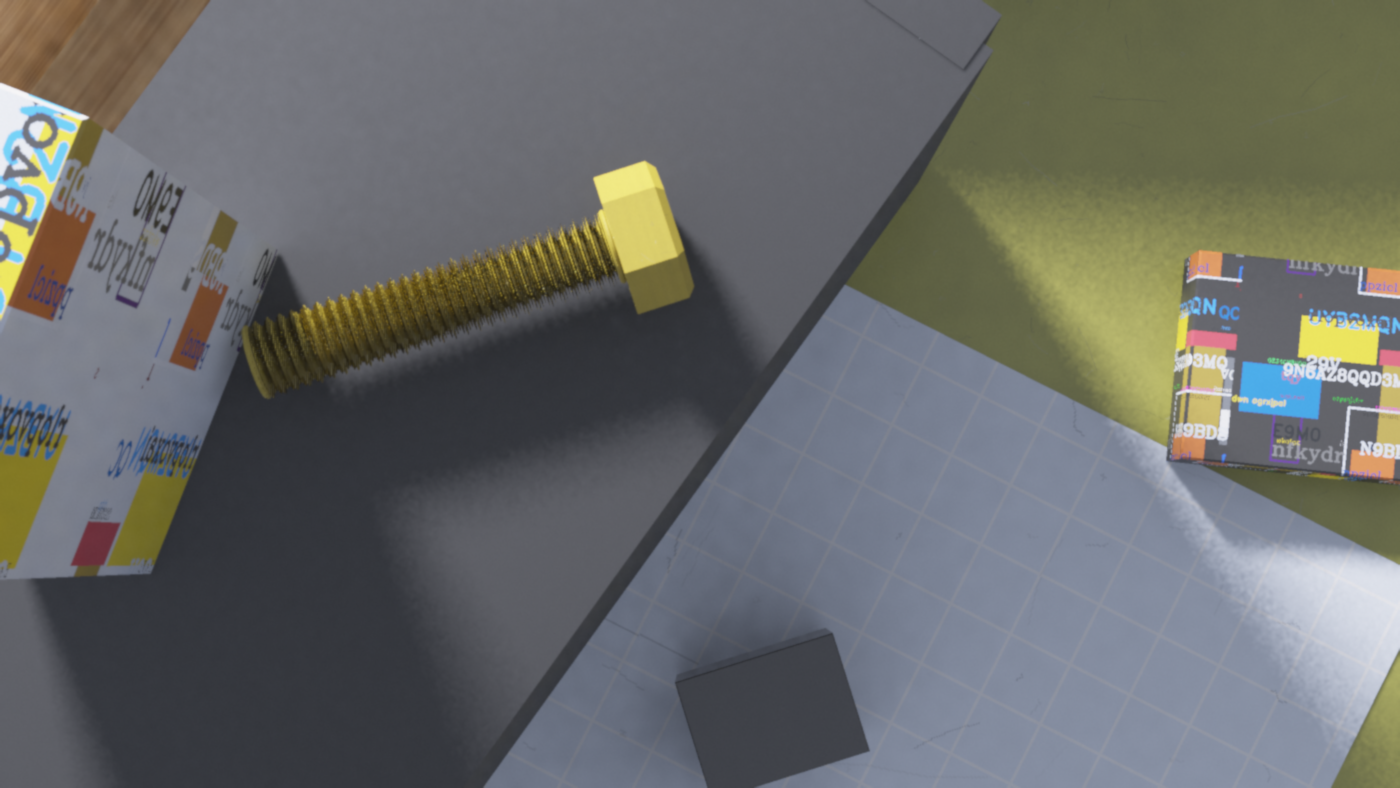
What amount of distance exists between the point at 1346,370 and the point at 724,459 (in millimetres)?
213

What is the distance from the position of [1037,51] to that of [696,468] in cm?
28.1

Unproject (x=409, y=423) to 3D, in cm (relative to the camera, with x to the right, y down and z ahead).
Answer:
(-7.4, 0.8, 65.2)

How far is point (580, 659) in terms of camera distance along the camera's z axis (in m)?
0.884

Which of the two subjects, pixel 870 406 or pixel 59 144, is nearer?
pixel 59 144

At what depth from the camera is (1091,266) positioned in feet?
2.930

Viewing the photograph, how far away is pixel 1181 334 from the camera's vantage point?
882 mm

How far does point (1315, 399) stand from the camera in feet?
2.824

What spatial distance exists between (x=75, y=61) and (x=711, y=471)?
259 millimetres

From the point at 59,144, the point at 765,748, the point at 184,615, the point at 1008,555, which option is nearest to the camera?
the point at 59,144

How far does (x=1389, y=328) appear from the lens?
86.2 cm

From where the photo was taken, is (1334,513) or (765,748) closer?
(765,748)

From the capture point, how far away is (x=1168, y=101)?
897 mm

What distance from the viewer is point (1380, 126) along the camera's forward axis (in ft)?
2.939

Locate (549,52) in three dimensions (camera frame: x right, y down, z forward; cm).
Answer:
(-3.9, -8.8, 65.8)

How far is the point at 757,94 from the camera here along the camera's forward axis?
65.7cm

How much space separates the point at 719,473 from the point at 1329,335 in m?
0.212
